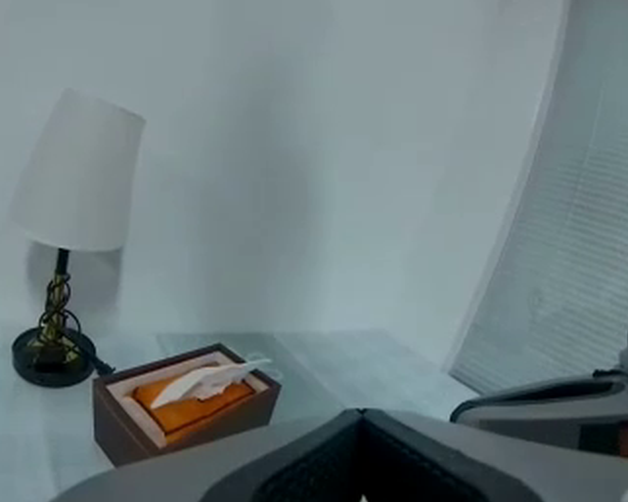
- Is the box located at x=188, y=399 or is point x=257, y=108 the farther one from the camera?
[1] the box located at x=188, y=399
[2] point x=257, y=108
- [2]
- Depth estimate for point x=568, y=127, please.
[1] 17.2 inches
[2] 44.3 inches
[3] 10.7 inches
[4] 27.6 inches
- [4]
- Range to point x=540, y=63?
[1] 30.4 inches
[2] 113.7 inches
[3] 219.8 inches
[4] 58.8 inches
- [1]
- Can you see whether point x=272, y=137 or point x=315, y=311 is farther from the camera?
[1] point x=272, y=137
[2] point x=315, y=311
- [2]
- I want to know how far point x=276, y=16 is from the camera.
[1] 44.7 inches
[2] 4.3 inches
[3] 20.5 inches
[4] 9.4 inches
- [3]
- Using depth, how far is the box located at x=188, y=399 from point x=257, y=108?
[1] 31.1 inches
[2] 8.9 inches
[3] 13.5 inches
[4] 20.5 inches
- [4]
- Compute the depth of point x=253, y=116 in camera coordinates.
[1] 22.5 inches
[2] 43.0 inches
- [1]
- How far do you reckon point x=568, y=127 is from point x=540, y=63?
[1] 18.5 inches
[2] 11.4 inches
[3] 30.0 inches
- [2]
